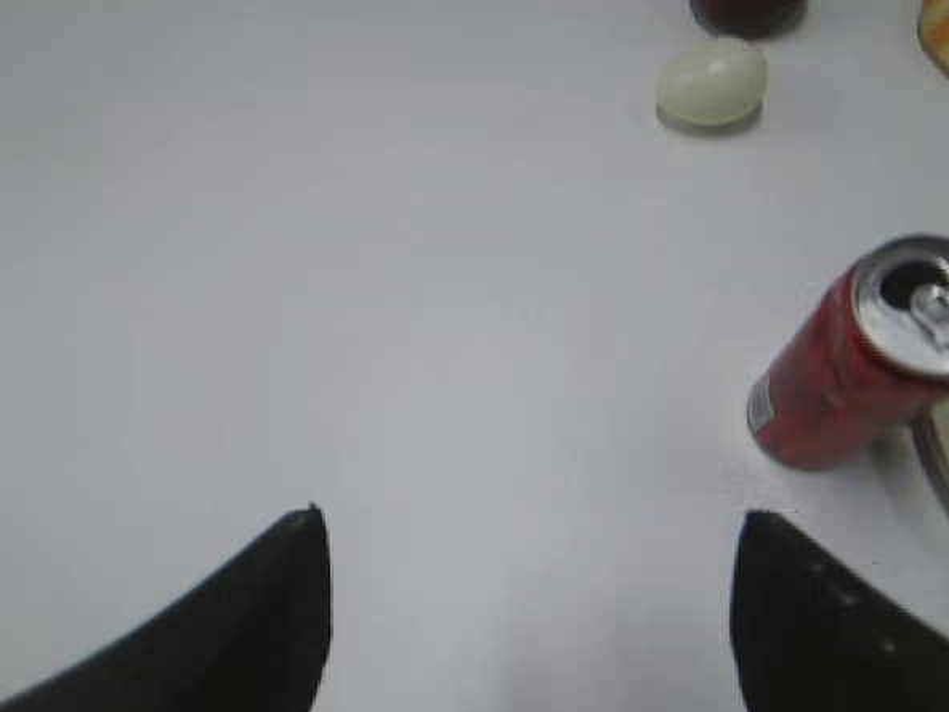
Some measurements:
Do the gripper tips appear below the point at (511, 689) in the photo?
No.

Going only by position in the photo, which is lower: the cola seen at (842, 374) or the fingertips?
In the photo, the fingertips appear lower than the cola seen at (842, 374).

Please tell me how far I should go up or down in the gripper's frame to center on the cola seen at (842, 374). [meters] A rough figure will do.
It's 0.03 m down.

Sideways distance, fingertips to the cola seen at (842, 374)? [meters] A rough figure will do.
Looks like 0.11 m right.

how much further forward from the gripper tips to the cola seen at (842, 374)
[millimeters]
I'd say 152 mm.

